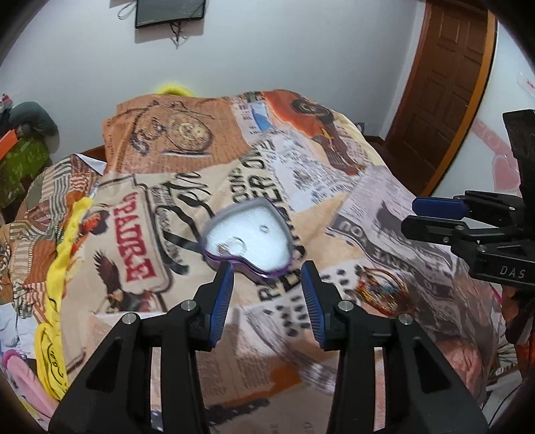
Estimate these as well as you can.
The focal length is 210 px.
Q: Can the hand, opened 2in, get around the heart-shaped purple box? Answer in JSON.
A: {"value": false}
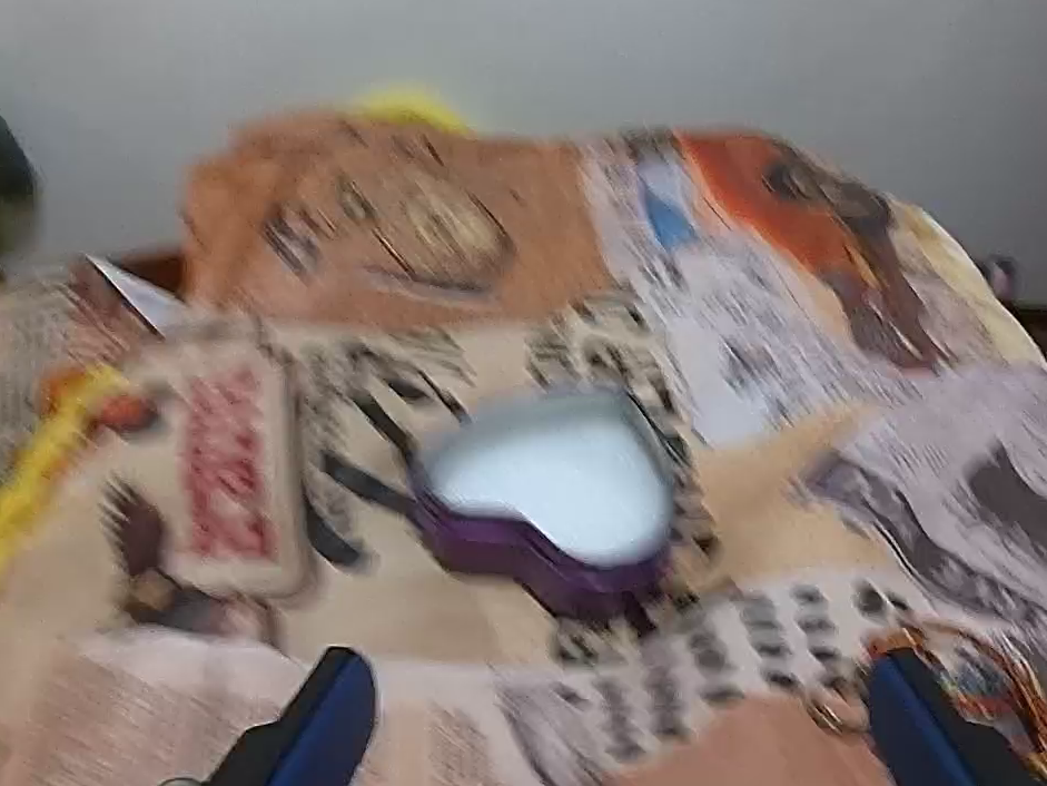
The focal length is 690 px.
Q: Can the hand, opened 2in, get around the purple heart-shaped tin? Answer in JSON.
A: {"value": false}
